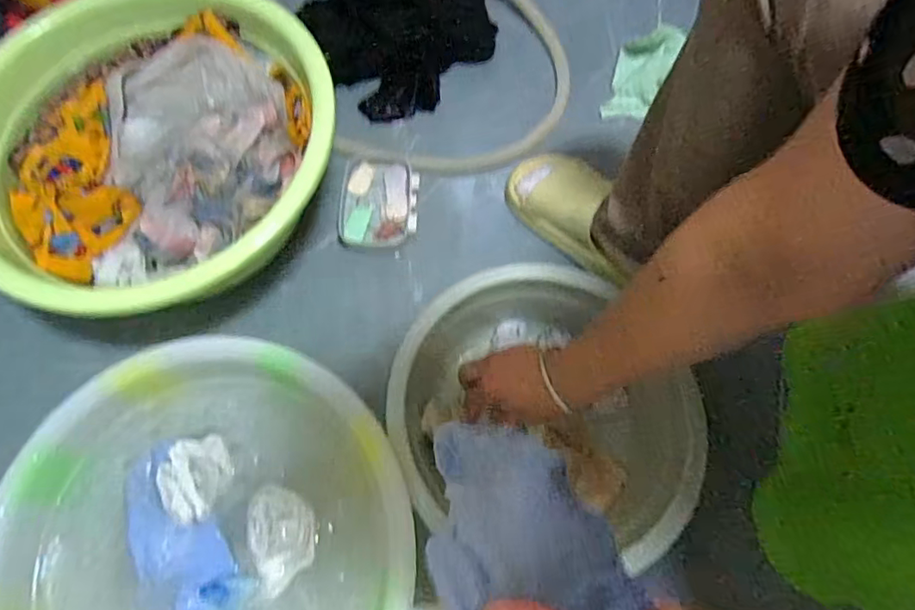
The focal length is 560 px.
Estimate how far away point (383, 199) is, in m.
0.680
